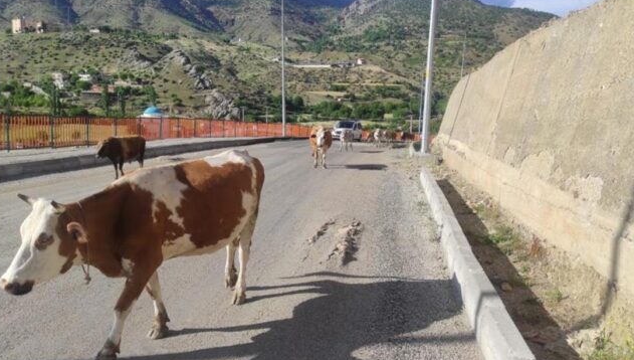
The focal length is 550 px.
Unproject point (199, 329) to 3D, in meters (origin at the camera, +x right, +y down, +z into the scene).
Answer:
(-1.06, 1.34, 4.93)

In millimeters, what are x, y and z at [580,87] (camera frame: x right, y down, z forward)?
(3245, -1136, 6870)

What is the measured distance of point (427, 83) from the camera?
2053 cm

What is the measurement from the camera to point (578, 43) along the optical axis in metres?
7.60

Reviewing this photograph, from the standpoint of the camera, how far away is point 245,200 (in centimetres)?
556

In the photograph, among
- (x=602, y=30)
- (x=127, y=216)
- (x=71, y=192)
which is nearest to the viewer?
(x=127, y=216)

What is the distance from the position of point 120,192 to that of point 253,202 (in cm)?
161

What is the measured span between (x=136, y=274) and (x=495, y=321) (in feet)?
9.38

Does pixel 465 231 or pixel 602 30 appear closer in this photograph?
pixel 602 30

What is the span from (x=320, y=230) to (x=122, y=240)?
4.87 metres

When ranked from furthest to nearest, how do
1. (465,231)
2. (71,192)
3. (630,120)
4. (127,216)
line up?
(71,192), (465,231), (630,120), (127,216)

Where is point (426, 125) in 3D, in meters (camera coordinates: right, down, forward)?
(4.07, -2.04, 20.55)

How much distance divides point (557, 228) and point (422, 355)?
2.74 meters

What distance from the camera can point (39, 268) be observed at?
3.78 metres

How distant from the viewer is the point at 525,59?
10.4m

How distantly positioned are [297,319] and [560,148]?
3.92 metres

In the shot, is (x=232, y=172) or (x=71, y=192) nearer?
(x=232, y=172)

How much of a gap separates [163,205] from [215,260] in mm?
2714

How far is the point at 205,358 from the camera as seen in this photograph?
173 inches

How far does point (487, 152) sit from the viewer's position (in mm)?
11164

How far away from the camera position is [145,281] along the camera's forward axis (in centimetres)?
431

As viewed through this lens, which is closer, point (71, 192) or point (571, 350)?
point (571, 350)

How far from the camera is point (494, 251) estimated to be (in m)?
7.34
